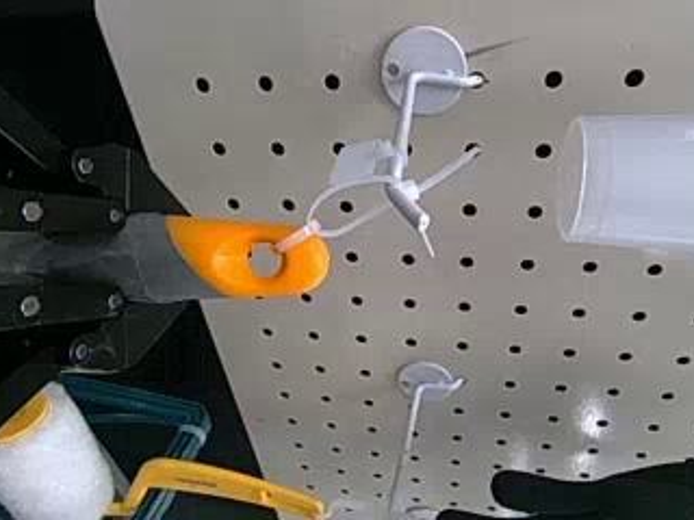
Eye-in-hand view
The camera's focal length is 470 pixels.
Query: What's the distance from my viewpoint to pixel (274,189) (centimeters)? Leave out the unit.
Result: 22.9
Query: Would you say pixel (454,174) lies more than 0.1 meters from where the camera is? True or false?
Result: true
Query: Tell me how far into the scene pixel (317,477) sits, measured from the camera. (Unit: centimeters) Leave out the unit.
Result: 37.5
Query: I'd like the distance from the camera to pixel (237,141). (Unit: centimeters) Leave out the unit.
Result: 21.9
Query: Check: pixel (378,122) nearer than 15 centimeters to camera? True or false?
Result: false
